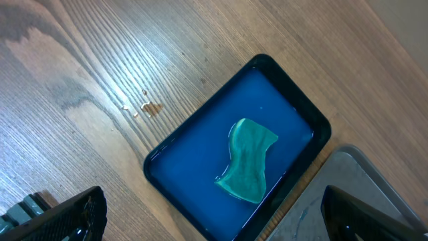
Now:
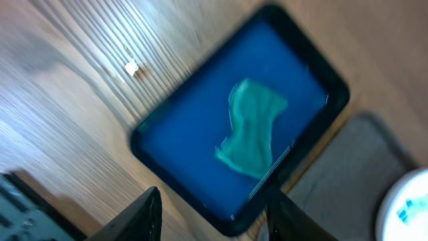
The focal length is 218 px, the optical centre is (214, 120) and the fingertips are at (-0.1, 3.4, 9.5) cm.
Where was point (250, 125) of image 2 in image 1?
[246, 155]
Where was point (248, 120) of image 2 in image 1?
[245, 151]
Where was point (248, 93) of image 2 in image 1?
[244, 127]
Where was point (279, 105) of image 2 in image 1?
[272, 138]
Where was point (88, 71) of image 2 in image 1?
[111, 108]
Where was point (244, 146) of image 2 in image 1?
[241, 175]
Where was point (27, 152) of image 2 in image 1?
[52, 176]
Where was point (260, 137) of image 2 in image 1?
[255, 166]
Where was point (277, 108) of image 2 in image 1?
[270, 141]
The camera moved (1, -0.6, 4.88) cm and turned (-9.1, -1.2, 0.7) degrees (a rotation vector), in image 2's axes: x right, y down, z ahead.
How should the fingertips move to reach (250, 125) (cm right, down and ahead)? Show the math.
Match in image 1: (246, 155)
Lens distortion: small
Corrected for the turn = (246, 155) rotated by (9.1, 1.2, -0.7) degrees = (250, 120)
Shift in y = 120 - 125 = -5 px, too small to triangulate
Depth ≈ 28.5 cm
Right of the camera = (x - centre x) · depth / focal length = (250 - 214) · 28.5 / 218 = 4.7 cm
Down from the camera = (y - centre y) · depth / focal length = (125 - 120) · 28.5 / 218 = 0.7 cm
From the fingertips = (right, down, depth) - fingertips = (4.7, 0.7, 28.5) - (-0.1, 3.4, 9.5) = (4.8, -2.7, 19.0) cm
Between the fingers? no
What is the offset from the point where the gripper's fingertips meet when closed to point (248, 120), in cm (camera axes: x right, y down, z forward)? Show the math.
Match in image 1: (245, 151)
Lens distortion: small
Corrected for the turn = (245, 151) rotated by (9.1, 1.2, -0.7) degrees = (250, 116)
Shift in y = 116 - 120 = -4 px, too small to triangulate
Depth ≈ 28.4 cm
Right of the camera = (x - centre x) · depth / focal length = (248 - 214) · 28.4 / 218 = 4.4 cm
Down from the camera = (y - centre y) · depth / focal length = (120 - 120) · 28.4 / 218 = 0.0 cm
From the fingertips = (right, down, depth) - fingertips = (4.4, 0.0, 28.4) - (-0.1, 3.4, 9.5) = (4.5, -3.4, 18.9) cm
Between the fingers? no
